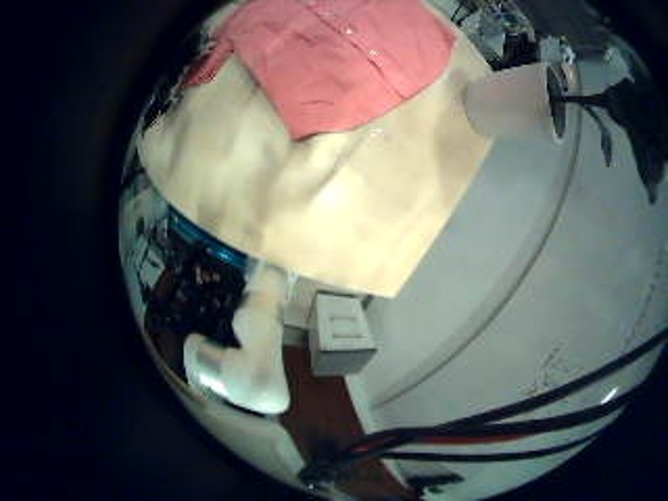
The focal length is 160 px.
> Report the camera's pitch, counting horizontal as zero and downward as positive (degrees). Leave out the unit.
59
